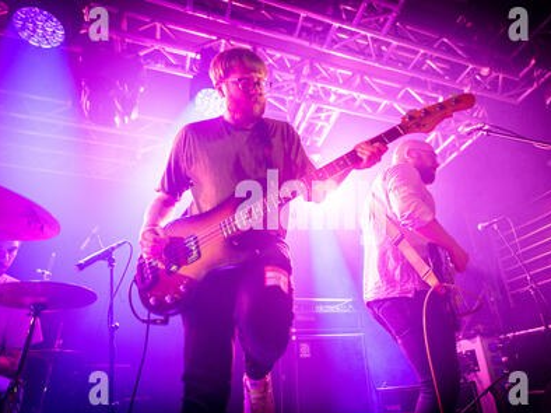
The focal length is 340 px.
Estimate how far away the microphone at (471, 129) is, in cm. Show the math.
Edges: (457, 130), (488, 128)
Physical size across the line of sight ≈ 31.3 cm
Apparent size = √((488 - 457)² + (130 - 128)²) = 31 px
Distance from the camera = focal length · physical size / apparent size = 340 · 31.3 / 31 = 343.3 cm
